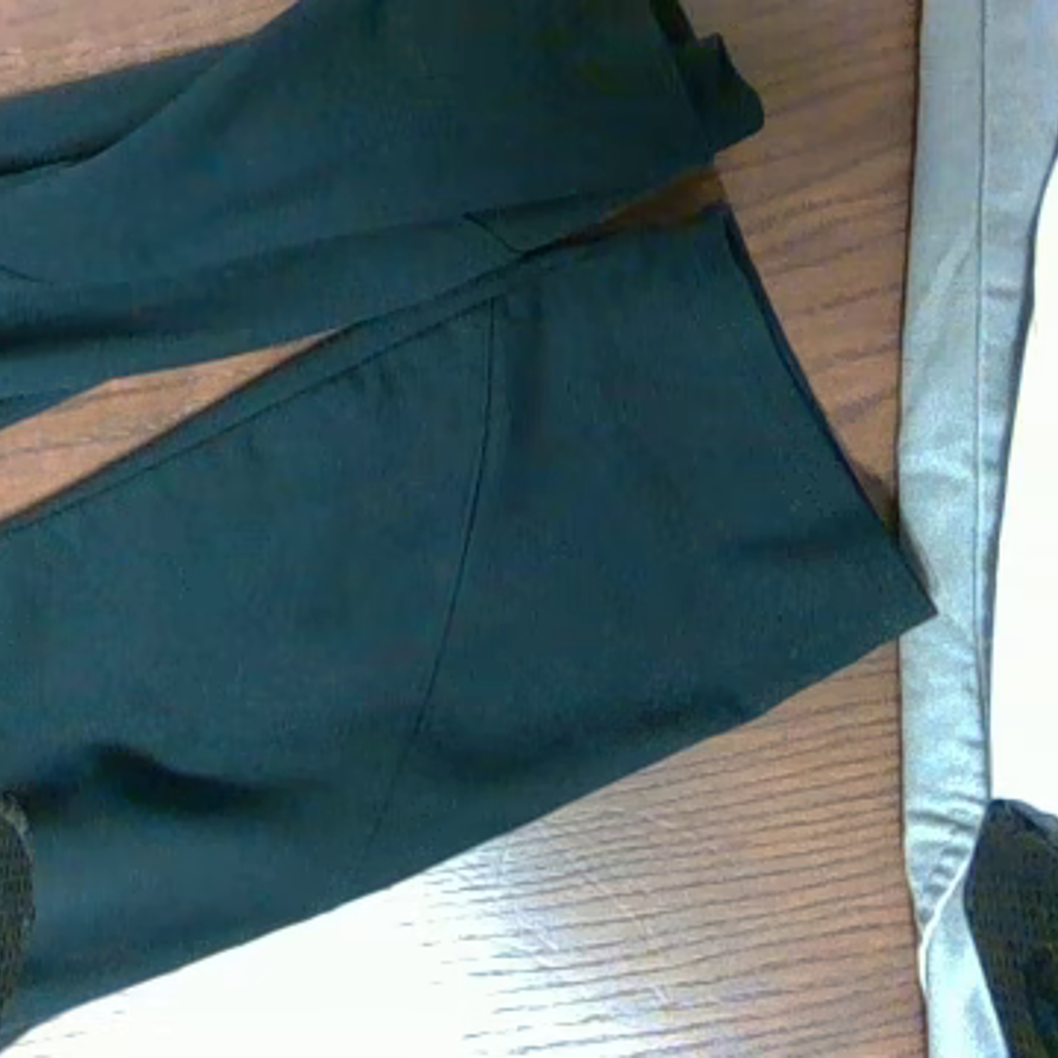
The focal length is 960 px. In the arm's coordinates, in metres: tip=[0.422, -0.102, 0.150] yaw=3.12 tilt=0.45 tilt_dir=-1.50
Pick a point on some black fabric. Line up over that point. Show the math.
Black fabric: at (501, 548)
Going straight down, the gripper lands at: (524, 667)
Offset right in the picture ≈ -0.007 m
Offset up in the picture ≈ 0.032 m
Picture right, in the arm's axes = (cos(yaw), sin(yaw)) = (cos(3.12), sin(3.12)) = (-1.000, 0.022)
Picture up, in the arm's axes = (-sin(yaw), cos(yaw)) = (-0.022, -1.000)
Move = offset right * picture right + offset up * picture up = -0.007 * (-1.000, 0.022) + 0.032 * (-0.022, -1.000) = (0.006, -0.032) m
New position = tip + move = (0.422, -0.102) + (0.006, -0.032) = (0.428, -0.134) m
Length of the move = sqrt(0.006^2 + (-0.032)^2) = 0.033 m
Lined up before the move (within 0.02 m)? 0.033 >= 0.02, so no
